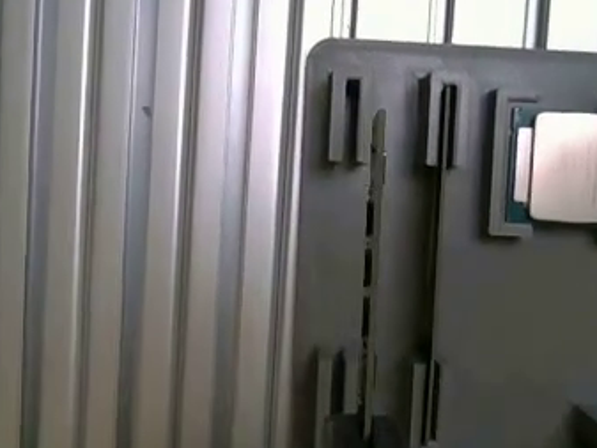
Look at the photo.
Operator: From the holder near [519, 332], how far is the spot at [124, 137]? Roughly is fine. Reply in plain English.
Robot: roughly 18 cm
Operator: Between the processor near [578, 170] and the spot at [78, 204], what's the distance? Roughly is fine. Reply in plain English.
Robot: Close to 20 cm.
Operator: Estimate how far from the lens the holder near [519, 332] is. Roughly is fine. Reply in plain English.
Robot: I'd say 28 cm.
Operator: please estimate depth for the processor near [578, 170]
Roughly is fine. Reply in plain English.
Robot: Maybe 27 cm.
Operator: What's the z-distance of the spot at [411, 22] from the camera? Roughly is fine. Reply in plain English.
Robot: Approximately 28 cm.
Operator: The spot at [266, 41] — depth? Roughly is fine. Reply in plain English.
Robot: It's about 29 cm away.
